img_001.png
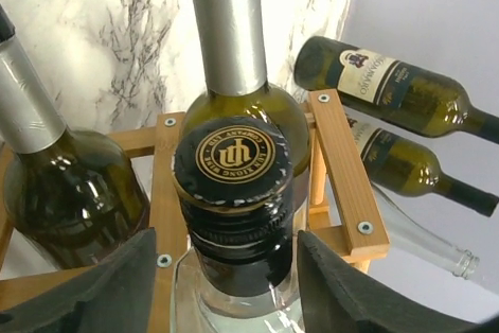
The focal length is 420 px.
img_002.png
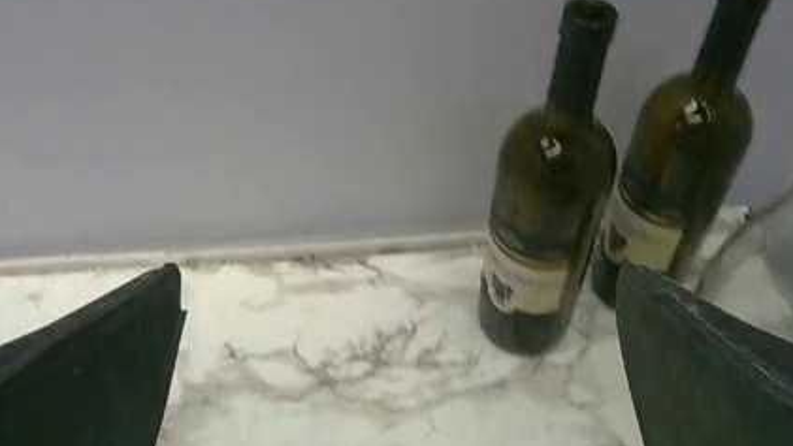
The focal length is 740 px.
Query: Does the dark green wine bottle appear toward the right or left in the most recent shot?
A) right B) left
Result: A) right
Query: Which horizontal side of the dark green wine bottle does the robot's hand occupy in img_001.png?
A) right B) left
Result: B) left
